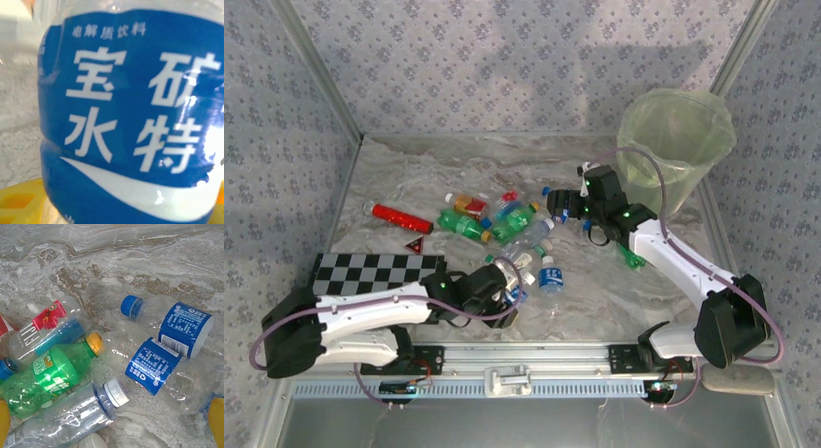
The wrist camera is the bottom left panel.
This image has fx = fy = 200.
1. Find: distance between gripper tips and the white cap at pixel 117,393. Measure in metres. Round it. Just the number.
0.14
